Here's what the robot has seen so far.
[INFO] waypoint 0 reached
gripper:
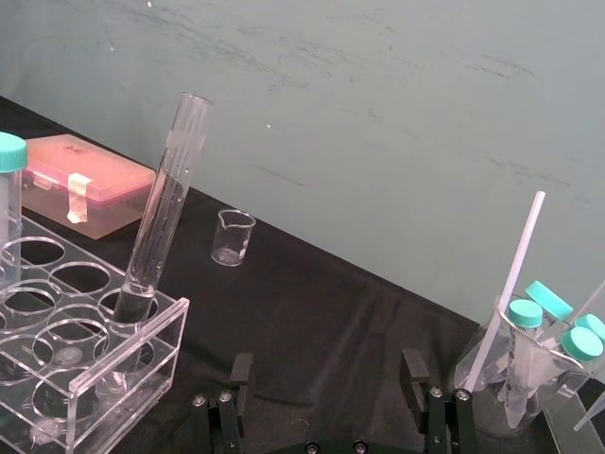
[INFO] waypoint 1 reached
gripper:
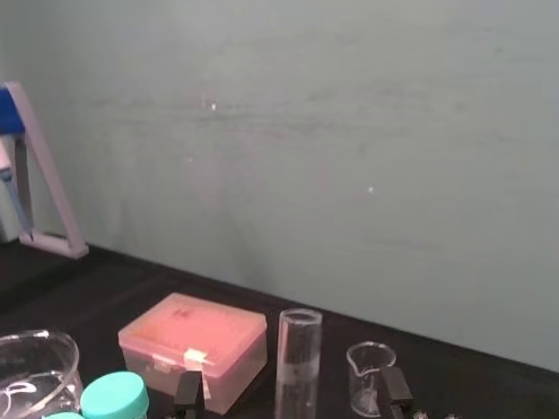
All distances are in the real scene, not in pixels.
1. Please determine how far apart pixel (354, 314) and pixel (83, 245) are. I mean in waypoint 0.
27.5 cm.
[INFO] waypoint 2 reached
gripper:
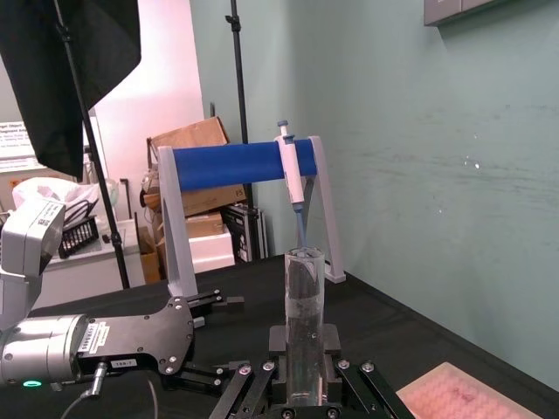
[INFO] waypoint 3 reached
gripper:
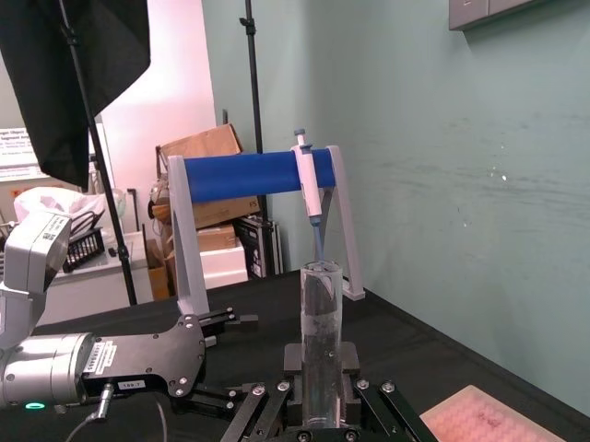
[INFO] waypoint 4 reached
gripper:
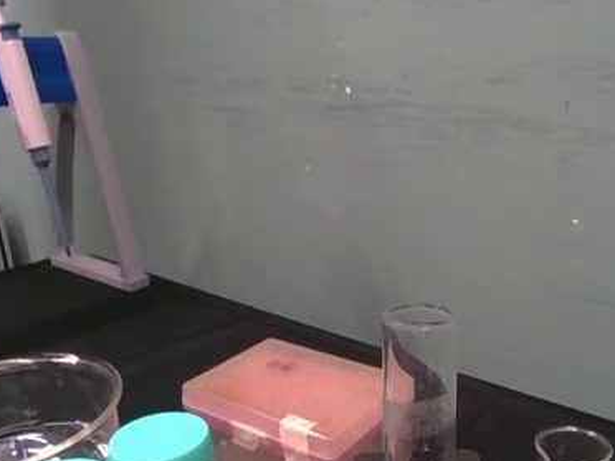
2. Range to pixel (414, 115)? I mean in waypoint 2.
82.7 cm.
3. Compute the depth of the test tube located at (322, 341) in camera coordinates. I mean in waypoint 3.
15.2 cm.
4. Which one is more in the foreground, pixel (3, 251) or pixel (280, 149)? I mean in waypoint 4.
Pixel (280, 149).
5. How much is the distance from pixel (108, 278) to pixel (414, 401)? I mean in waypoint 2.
107.9 cm.
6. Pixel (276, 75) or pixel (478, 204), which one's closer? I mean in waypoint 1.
Pixel (478, 204).
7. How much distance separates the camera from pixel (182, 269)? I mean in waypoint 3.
58.9 cm.
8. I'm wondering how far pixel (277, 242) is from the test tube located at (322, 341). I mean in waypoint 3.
163.3 cm.
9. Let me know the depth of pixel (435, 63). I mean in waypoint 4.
77.4 cm.
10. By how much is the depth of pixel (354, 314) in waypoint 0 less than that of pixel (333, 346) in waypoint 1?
6.7 cm.
